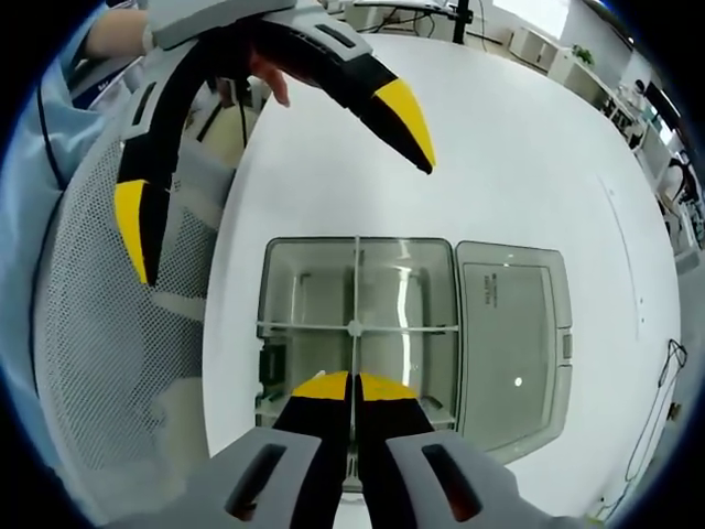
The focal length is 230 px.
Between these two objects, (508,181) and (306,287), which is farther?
(508,181)

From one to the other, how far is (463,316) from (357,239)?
0.082 m

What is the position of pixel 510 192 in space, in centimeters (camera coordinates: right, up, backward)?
(16.5, 8.2, -19.5)

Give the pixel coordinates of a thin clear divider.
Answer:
(355,287)

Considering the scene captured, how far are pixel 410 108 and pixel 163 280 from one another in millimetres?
253

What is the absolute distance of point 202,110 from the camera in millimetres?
1260

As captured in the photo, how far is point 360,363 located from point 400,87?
17.1cm

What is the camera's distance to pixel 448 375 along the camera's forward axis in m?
0.125

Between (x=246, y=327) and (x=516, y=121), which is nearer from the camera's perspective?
(x=246, y=327)

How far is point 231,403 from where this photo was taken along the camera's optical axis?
0.152 meters

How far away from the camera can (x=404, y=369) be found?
154mm

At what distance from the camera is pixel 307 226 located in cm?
19.3

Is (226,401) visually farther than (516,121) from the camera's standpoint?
No

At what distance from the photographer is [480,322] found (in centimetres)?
13.5

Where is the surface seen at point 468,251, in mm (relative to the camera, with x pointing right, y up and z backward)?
(76, 12, -141)

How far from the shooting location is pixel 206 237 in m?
0.207

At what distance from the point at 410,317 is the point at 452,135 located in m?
0.212

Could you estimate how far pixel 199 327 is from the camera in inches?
8.58
